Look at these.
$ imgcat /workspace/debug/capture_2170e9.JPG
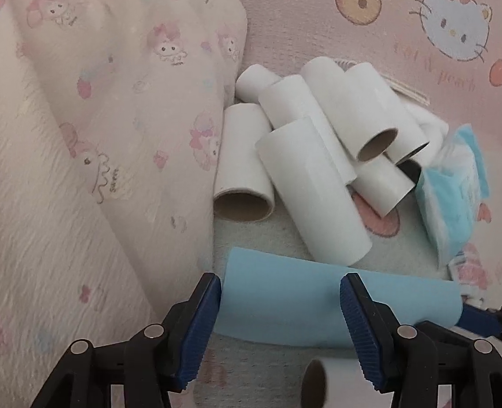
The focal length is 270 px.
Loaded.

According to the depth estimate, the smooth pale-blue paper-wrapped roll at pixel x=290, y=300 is 0.122 m from the camera.
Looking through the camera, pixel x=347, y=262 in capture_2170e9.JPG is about 0.169 m away.
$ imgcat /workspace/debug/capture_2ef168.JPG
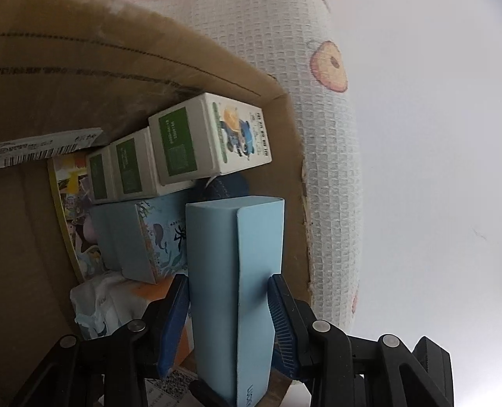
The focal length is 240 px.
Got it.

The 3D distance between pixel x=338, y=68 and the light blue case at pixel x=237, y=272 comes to 0.208 m.
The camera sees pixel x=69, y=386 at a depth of 0.037 m.
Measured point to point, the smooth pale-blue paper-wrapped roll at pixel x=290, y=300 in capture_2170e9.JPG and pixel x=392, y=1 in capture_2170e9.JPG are 0.402 m apart.
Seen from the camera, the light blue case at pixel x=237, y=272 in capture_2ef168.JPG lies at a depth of 0.105 m.
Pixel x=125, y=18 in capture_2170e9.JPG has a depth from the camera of 0.149 m.
